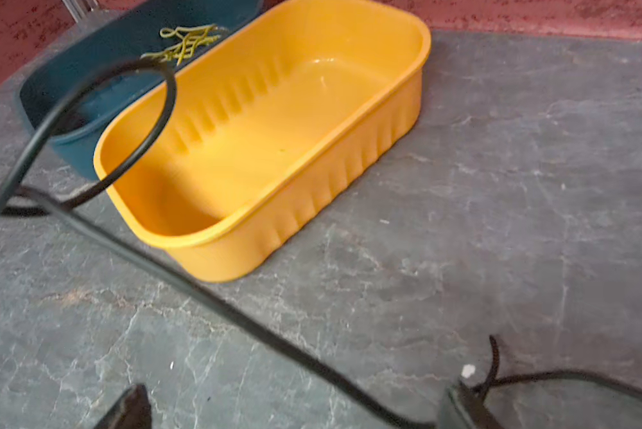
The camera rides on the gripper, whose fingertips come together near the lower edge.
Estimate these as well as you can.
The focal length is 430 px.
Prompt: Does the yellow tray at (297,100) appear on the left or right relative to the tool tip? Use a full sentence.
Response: For alignment with the yellow tray, the direction of travel is right.

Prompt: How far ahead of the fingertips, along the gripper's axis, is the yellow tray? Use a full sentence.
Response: To be level with the yellow tray, the gripper must still advance 318 millimetres.

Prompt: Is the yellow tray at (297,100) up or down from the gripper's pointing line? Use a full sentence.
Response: In the gripper's own frame, the vertical direction toward the yellow tray at (297,100) is down.

